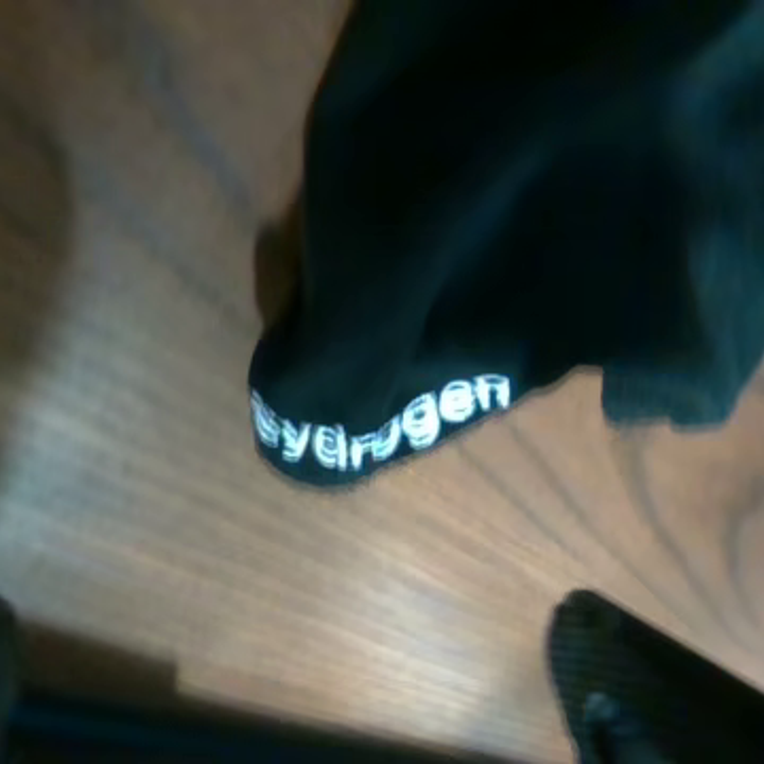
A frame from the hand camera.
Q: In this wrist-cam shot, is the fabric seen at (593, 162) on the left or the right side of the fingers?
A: I'd say right.
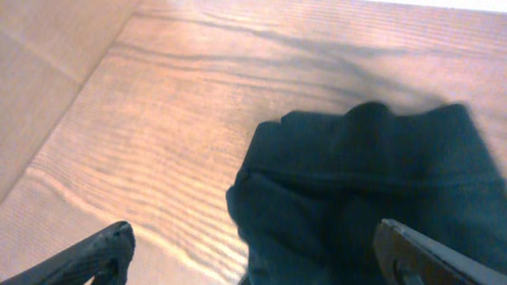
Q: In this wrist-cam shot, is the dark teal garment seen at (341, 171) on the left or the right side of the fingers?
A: I'd say right.
